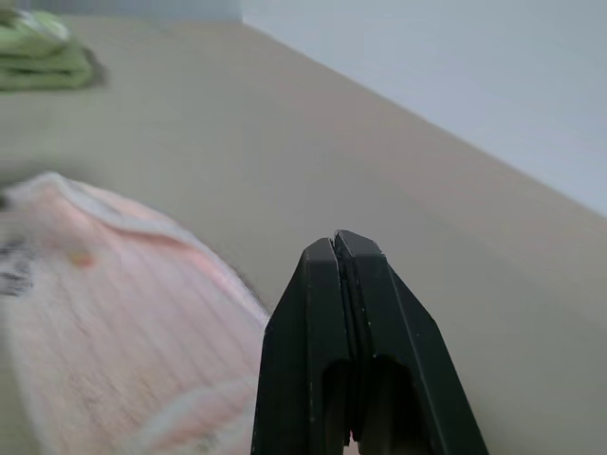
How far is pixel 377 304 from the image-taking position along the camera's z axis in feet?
0.22

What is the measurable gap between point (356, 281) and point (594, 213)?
1.438 feet

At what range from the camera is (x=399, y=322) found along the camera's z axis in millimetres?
63

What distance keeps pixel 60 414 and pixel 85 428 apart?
0.046 ft

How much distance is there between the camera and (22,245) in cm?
22.6

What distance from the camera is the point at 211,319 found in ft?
0.69

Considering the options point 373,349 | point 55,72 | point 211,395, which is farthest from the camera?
point 55,72

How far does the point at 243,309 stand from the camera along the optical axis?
0.720ft

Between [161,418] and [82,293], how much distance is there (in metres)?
0.09

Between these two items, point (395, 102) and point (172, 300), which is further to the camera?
point (395, 102)

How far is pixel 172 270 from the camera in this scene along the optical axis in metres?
0.23

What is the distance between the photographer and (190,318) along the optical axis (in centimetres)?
20.9

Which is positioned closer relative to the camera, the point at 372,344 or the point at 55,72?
the point at 372,344

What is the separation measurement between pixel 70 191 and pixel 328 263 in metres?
0.24

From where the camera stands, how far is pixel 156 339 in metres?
0.20

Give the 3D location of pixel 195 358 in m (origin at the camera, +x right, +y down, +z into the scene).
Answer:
(-0.053, 0.068, 0.191)

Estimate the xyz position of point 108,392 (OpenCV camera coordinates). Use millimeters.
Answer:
(-87, 76, 169)

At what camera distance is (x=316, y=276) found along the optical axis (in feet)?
0.24

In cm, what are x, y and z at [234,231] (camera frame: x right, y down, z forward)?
(-4.6, 0.3, 26.9)

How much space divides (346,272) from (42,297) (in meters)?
0.20

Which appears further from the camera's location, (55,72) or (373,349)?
(55,72)

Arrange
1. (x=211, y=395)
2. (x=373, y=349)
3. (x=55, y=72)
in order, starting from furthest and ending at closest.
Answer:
(x=55, y=72), (x=211, y=395), (x=373, y=349)
